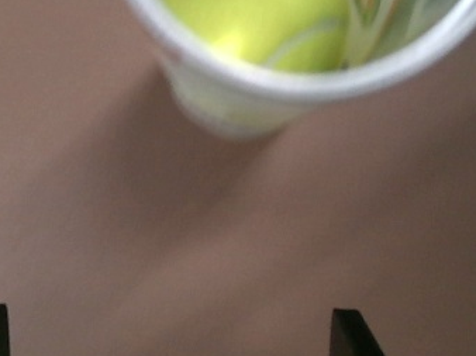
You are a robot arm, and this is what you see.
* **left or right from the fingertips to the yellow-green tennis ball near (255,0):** right
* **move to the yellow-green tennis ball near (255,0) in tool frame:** 2.7 cm to the right; 10.3 cm up; 2.1 cm forward
